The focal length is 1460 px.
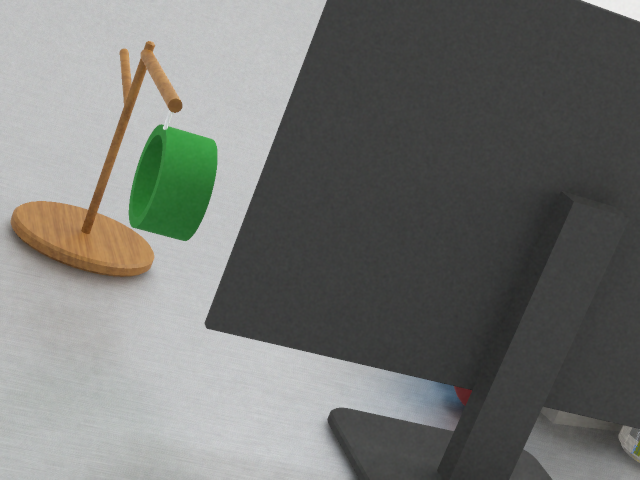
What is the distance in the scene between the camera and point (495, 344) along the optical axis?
4.047ft

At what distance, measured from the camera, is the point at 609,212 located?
3.900ft

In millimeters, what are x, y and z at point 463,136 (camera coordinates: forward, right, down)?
(1155, 113, -82)

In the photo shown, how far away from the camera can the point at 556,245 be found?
1187mm

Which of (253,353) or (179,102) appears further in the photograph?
(253,353)

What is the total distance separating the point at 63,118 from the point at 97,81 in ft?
0.853

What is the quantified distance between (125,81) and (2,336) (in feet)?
1.197

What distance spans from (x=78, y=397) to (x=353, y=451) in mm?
240

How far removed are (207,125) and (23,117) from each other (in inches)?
14.70

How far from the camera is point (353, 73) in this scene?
3.638ft

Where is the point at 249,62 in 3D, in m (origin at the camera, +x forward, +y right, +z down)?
(2.709, -0.131, -0.329)

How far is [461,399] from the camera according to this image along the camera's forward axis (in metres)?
1.453

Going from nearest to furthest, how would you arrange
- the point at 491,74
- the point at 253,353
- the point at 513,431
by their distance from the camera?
1. the point at 491,74
2. the point at 513,431
3. the point at 253,353

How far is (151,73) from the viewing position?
1363 mm

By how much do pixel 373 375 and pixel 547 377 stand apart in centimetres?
26.2

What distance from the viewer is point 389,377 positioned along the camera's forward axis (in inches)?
57.81

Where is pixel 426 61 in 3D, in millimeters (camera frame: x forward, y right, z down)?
(1122, 82, -137)

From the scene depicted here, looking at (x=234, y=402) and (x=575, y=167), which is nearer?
(x=575, y=167)

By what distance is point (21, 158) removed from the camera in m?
1.685

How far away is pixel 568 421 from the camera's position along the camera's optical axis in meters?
1.529

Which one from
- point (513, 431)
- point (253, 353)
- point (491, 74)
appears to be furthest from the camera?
point (253, 353)

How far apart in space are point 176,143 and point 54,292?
0.198 meters

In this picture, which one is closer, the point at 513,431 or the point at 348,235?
the point at 348,235
